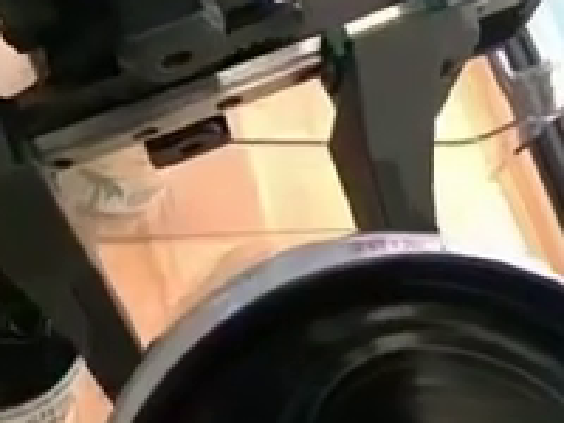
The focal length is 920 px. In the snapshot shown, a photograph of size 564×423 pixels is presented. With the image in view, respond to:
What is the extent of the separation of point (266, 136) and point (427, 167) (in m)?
0.320

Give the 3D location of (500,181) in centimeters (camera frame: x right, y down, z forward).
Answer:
(13.0, -1.6, 54.9)

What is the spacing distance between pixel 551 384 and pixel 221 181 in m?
0.415

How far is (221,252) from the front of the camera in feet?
1.519

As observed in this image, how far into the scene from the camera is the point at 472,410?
0.258ft

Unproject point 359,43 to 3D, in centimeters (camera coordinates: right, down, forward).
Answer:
(1.6, -3.4, 19.7)

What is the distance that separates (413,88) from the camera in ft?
0.653

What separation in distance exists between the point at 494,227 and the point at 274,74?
0.341m

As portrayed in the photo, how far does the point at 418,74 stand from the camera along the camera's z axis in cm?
19.9

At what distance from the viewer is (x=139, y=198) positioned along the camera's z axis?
17.83 inches

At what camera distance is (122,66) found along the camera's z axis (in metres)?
0.193

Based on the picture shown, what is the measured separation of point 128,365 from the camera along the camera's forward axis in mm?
190

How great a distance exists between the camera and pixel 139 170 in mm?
440

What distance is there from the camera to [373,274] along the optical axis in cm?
7.9

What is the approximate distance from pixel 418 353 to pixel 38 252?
0.123 meters

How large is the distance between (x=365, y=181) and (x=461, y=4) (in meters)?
0.043

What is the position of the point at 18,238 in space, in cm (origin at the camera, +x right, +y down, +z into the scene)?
(-5.3, 0.6, 18.4)

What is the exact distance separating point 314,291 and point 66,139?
0.444 ft
